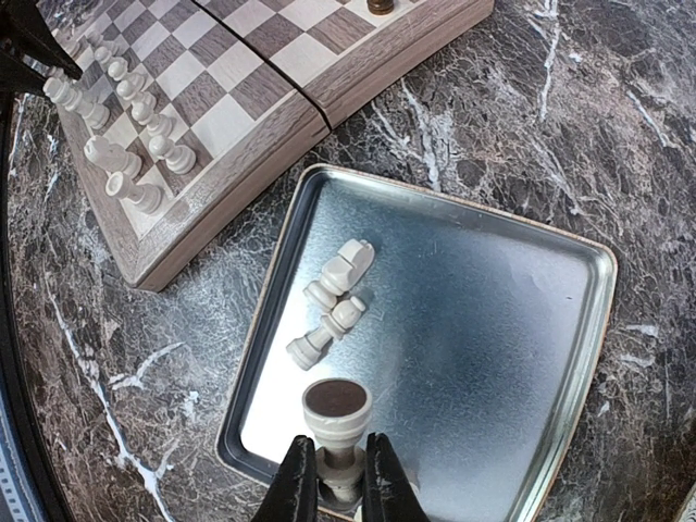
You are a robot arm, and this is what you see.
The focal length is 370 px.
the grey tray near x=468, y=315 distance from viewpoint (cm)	17
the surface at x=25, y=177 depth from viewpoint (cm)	27
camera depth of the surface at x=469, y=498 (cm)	16
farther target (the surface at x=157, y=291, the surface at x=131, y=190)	surface at x=157, y=291
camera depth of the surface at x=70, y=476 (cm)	21
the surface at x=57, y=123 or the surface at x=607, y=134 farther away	surface at x=57, y=123
